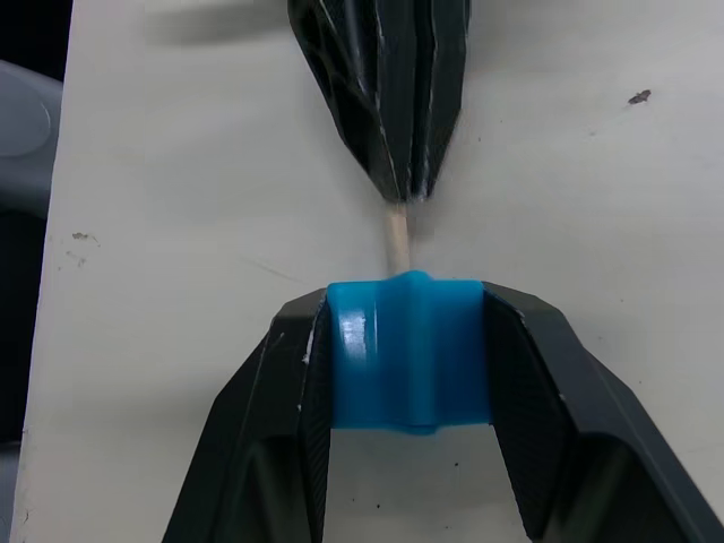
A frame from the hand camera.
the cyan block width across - 0.028 metres
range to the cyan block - 0.080 metres
